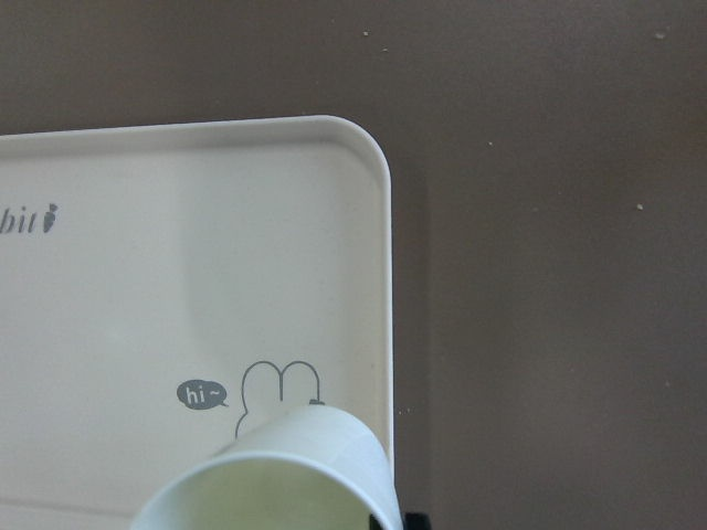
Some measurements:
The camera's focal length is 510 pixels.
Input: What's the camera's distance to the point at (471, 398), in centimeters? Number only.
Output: 24.8
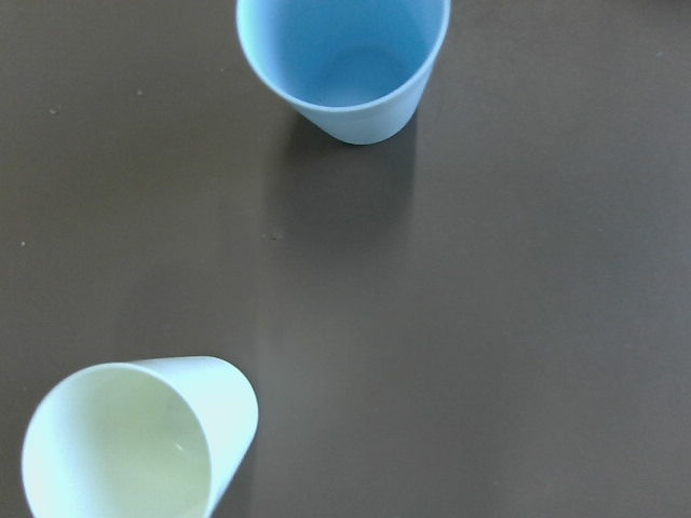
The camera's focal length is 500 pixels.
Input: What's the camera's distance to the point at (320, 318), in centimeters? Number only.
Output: 25.8
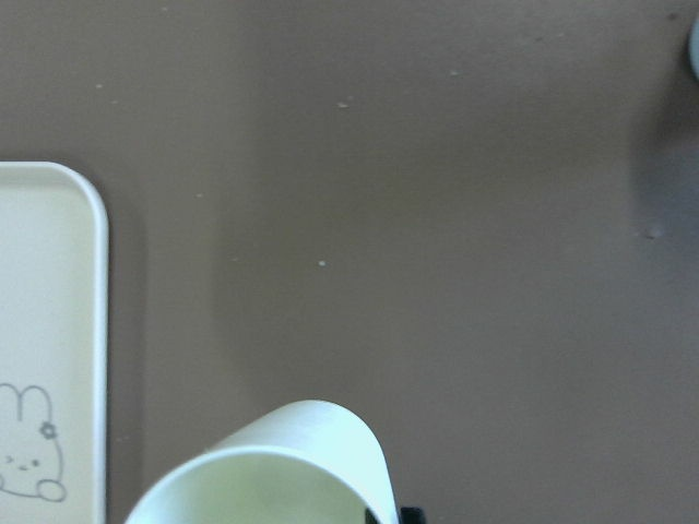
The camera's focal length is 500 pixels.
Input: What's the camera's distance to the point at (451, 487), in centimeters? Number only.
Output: 23.6
